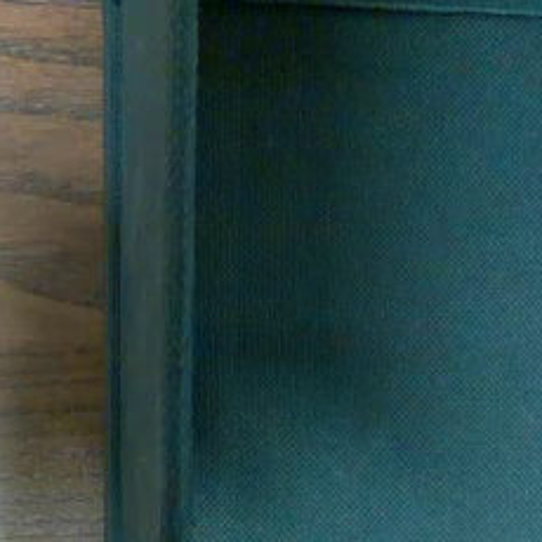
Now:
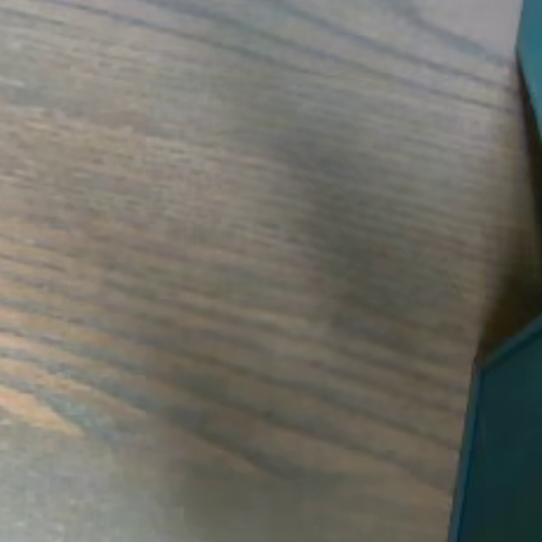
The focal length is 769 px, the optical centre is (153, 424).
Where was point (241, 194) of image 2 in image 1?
out of view
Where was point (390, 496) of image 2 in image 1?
out of view
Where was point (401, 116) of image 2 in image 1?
out of view
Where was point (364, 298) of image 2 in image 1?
out of view
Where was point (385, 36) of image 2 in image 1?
out of view
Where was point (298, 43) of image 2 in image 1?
out of view
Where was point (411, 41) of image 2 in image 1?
out of view
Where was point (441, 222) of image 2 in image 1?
out of view
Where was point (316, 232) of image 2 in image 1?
out of view
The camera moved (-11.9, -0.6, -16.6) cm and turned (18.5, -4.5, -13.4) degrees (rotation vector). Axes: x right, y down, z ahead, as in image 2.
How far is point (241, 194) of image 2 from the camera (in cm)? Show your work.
Match in image 1: out of view, so can't triangulate
Estimated depth ≈ 33.7 cm
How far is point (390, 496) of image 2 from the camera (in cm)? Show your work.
Match in image 1: out of view, so can't triangulate
Estimated depth ≈ 30.5 cm
